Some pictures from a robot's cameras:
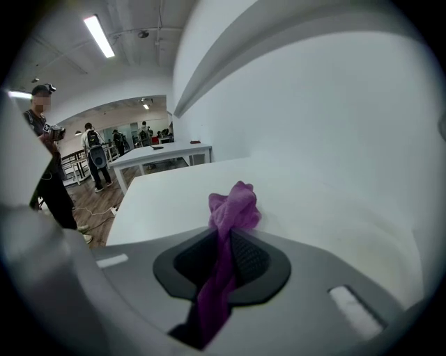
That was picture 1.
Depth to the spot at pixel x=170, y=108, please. Roughly 2.628 m.
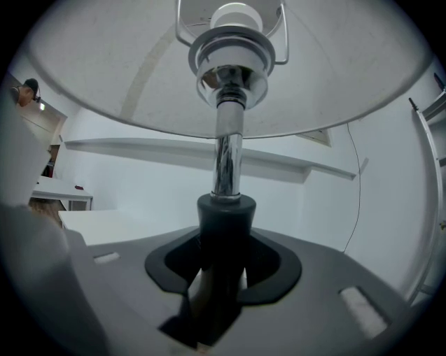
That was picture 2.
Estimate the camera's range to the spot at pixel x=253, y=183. Roughly 0.782 m.
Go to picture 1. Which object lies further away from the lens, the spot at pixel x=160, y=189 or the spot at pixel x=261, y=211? The spot at pixel x=160, y=189.
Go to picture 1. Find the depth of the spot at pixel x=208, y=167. Roughly 0.428 m.
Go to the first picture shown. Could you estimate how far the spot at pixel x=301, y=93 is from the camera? Roughly 0.272 m.
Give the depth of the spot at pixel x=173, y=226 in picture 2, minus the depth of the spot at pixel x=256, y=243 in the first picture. 0.682 m.
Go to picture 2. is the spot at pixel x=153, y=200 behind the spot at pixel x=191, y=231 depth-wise Yes.
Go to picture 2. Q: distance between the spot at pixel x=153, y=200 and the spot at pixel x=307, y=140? Roughly 1.359 m.
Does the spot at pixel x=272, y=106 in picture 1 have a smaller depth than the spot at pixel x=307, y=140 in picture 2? Yes.
